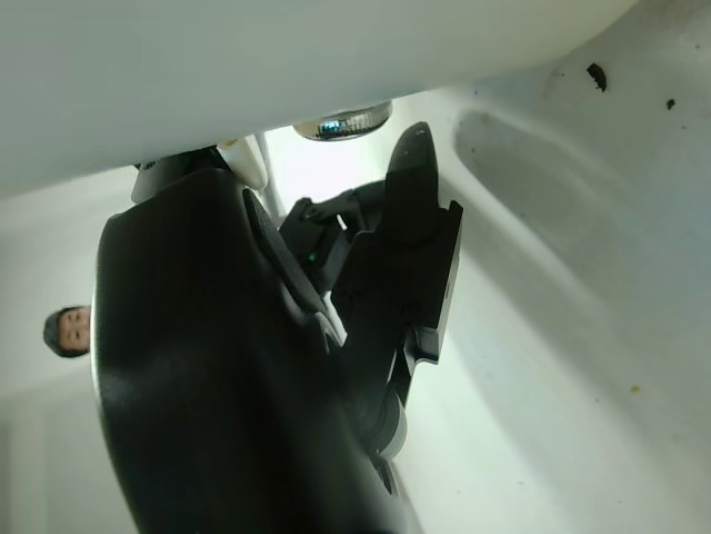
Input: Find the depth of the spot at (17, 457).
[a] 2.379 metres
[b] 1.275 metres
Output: a
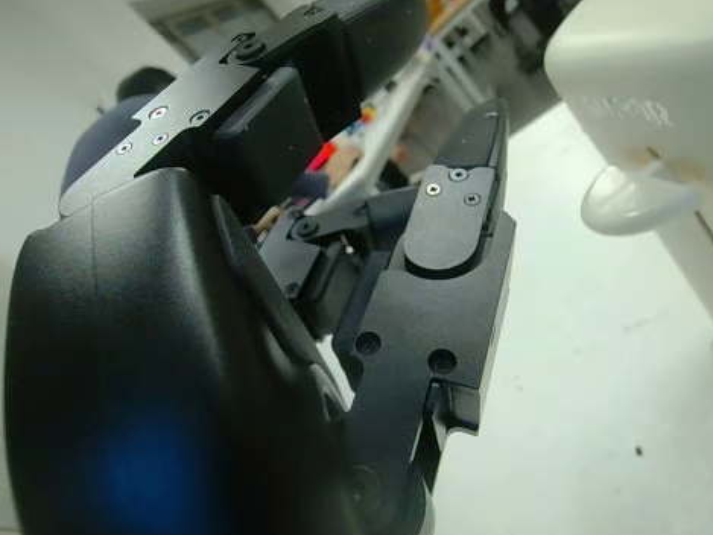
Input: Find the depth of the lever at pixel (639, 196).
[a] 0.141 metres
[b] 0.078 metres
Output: a
